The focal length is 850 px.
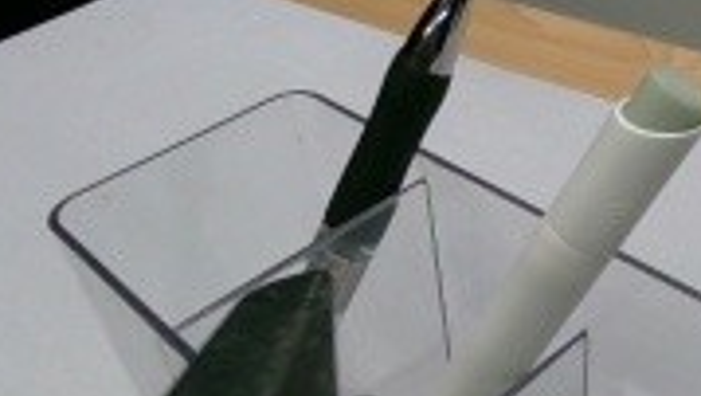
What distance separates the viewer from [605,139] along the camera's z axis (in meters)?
0.120

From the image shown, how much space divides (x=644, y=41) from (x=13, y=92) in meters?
0.317

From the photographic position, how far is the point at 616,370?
14.1 centimetres

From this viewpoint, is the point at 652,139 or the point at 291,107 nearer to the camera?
the point at 652,139

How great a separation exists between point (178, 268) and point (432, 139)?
19.1 cm

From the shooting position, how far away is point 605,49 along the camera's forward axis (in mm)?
439

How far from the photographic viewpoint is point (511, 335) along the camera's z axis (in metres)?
0.136

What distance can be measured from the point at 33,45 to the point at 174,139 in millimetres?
149

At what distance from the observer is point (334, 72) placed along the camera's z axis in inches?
16.48

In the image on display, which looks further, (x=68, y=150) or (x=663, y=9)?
(x=663, y=9)

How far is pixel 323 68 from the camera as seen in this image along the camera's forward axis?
0.423 meters

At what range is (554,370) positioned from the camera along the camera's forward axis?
14.2 centimetres

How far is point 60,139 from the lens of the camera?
1.331 ft

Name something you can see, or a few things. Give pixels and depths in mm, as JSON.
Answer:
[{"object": "white pen", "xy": [581, 233], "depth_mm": 125}, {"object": "black pen", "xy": [393, 127], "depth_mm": 158}, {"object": "holder", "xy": [146, 194], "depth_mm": 178}]

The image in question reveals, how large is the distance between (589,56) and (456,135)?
0.119 meters

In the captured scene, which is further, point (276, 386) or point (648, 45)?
point (648, 45)

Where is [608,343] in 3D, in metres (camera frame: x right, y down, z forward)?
(0.045, 0.025, 0.141)

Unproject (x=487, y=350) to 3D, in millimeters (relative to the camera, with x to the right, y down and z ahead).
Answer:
(23, 26, 140)
